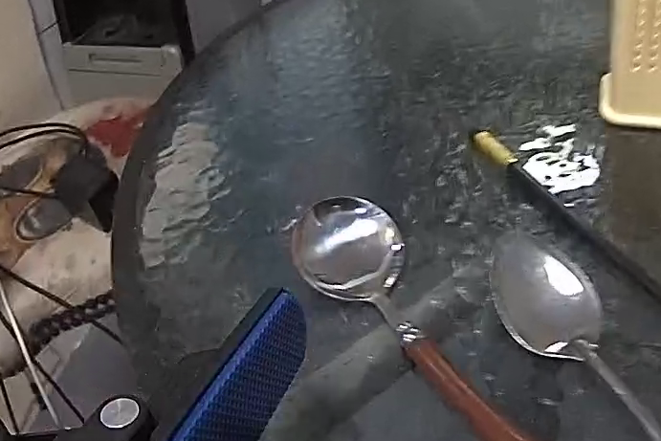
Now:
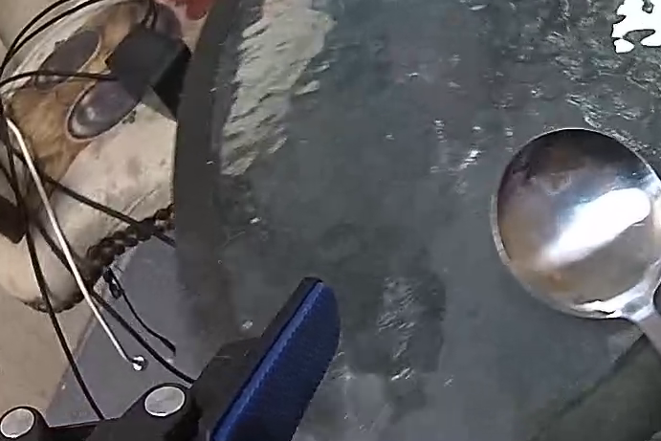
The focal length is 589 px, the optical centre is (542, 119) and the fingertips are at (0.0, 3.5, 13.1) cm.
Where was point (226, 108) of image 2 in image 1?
[147, 216]
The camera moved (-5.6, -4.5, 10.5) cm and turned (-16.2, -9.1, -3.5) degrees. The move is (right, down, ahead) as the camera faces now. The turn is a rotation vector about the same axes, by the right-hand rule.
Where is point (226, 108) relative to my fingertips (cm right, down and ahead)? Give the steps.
In image 1: (147, 216)
Lens distortion: too large to triangulate
Estimated depth ~ 19.3 cm
Right of the camera ~ -11.6 cm
Down from the camera ~ -0.4 cm
Offset = (right, down, depth) - fingertips = (-11.6, -0.4, 19.3) - (0.0, 3.5, 13.1) = (-11.6, -3.9, 6.2) cm
Between the fingers? no
